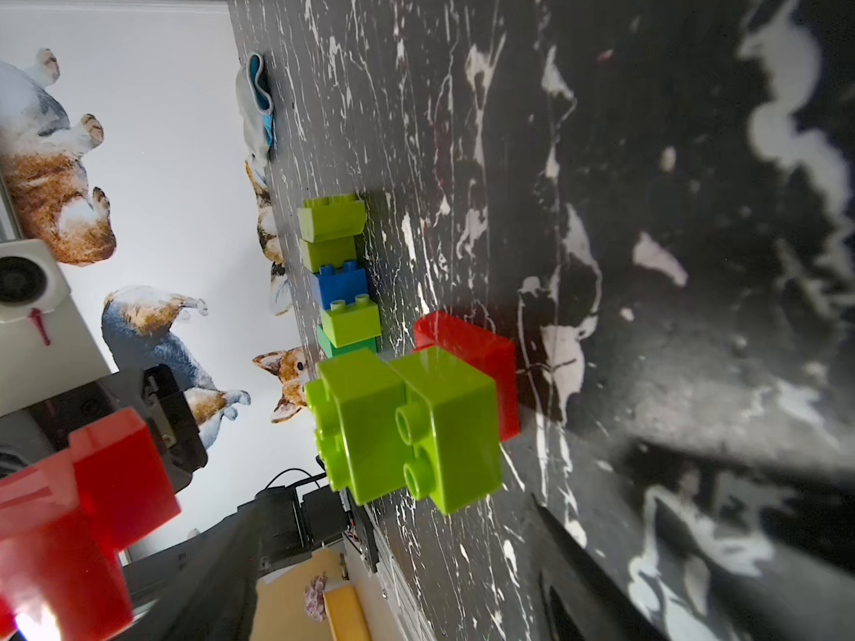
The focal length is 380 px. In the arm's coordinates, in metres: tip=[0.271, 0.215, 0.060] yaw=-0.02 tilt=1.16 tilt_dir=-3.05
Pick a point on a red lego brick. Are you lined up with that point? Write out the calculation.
Red lego brick: at (485, 350)
Going straight down, the gripper lands at: (453, 501)
Error right in the image ≈ -0.026 m (as if seen from straight overhead; perspective puts the point's pixel right of the landing spot)
Error up in the image ≈ 0.021 m
Image right, in the arm's axes = (cos(yaw), sin(yaw)) = (cos(-0.02), sin(-0.02)) = (1.000, -0.020)
Image up, in the arm's axes = (-sin(yaw), cos(yaw)) = (0.020, 1.000)
Move = error right * image right + error up * image up = -0.026 * (1.000, -0.020) + 0.021 * (0.020, 1.000) = (-0.026, 0.022) m
Goal = tip + move = (0.271, 0.215) + (-0.026, 0.022) = (0.245, 0.237) m
Length of the move = sqrt((-0.026)^2 + 0.022^2) = 0.034 m
Lined up (within 0.02 m)? 0.034 >= 0.02, so no
